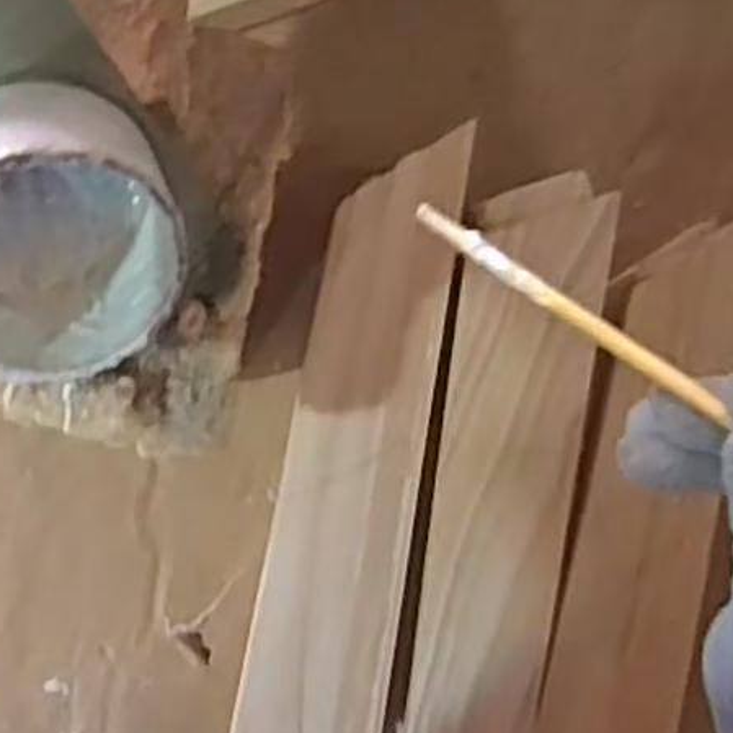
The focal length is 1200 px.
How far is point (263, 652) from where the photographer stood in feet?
1.724

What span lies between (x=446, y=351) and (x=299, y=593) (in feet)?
0.406

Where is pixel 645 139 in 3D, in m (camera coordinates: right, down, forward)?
(0.135, -0.111, 0.593)

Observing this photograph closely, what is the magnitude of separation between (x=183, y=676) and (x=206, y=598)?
0.128 feet

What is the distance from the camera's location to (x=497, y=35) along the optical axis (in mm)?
595

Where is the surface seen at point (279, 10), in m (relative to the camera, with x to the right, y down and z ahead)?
(-0.041, -0.167, 0.560)

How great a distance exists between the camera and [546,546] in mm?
534

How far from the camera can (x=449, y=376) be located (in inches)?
20.94

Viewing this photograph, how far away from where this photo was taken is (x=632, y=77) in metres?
0.593

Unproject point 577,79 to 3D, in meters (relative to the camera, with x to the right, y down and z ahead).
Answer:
(0.103, -0.141, 0.595)

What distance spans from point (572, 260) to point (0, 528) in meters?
0.294

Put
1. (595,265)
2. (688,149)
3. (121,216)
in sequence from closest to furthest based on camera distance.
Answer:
(121,216) → (595,265) → (688,149)

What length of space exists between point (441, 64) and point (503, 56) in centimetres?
3.1

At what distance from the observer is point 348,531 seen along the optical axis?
523mm

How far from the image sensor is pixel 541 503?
531mm

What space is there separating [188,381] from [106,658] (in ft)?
0.657

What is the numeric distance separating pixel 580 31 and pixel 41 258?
1.019ft

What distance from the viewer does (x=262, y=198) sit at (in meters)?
0.428

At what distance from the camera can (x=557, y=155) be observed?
1.951 ft

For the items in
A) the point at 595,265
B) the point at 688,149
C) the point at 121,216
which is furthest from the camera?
the point at 688,149

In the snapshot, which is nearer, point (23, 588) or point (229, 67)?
point (229, 67)

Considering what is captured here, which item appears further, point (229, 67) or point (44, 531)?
point (44, 531)

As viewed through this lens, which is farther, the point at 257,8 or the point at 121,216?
the point at 257,8
